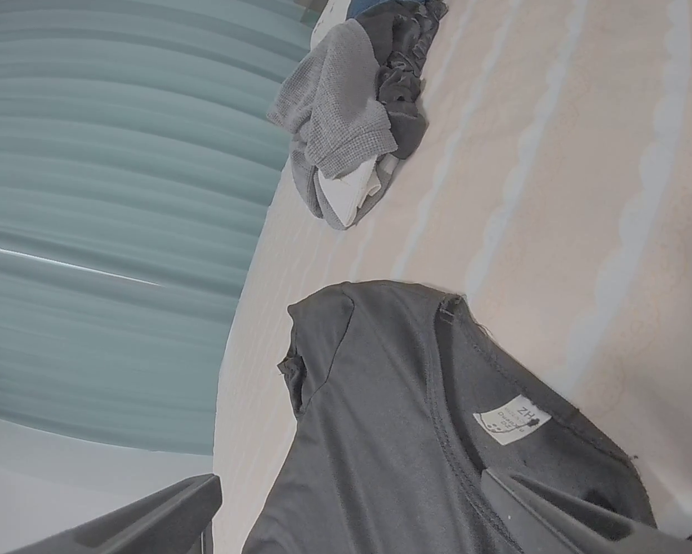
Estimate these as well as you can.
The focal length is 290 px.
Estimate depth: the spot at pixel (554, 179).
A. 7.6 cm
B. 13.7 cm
B. 13.7 cm
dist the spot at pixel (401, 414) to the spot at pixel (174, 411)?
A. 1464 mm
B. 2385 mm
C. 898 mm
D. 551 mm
B. 2385 mm
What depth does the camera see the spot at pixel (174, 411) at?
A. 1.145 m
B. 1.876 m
B. 1.876 m
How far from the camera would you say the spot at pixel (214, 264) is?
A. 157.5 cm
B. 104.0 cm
A. 157.5 cm
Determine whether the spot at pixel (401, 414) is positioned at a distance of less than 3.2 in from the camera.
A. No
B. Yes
A. No
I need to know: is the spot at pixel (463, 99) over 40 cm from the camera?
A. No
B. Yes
A. No
